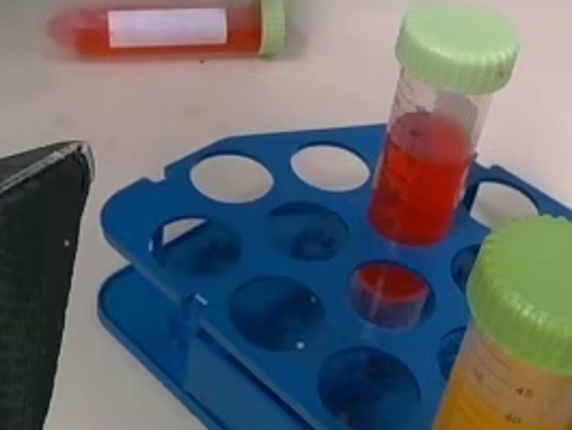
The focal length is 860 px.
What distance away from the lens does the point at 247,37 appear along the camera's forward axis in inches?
15.96

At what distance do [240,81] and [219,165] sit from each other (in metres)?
0.081

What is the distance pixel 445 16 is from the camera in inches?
9.53

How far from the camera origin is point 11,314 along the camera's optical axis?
0.078 m

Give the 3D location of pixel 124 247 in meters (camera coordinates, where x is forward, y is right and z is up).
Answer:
(0.259, -0.048, -0.009)

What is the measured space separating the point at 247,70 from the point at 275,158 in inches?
5.27

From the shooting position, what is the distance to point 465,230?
10.98 inches

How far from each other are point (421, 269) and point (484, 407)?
90 mm

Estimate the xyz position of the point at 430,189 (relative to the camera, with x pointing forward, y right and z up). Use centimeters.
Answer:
(25.8, 4.4, 0.8)

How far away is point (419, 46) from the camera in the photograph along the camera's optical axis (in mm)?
232

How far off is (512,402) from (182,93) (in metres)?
0.260

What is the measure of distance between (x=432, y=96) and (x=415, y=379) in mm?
77

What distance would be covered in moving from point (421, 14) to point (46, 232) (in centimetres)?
17.9

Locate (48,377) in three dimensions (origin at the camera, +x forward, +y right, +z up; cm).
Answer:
(9.0, -2.4, -1.6)

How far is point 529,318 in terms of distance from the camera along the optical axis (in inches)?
6.20

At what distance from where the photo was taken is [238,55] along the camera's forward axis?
0.424m

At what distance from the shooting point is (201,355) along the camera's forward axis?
25.2 centimetres

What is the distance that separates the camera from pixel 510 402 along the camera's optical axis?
0.565ft
